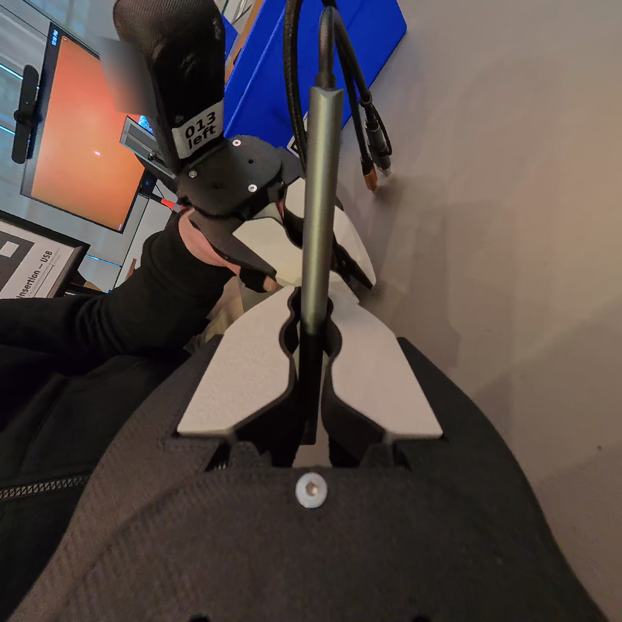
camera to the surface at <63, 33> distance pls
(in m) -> I'd estimate 2.287 m.
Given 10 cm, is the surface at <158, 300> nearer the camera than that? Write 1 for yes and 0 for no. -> 0
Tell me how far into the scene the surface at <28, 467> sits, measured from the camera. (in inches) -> I'd estimate 8.4 in.
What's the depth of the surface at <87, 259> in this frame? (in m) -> The depth is 4.669 m.
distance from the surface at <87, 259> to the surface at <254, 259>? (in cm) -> About 605.9 cm, straight-line.
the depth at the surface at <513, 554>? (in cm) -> Depth: 4.2 cm.
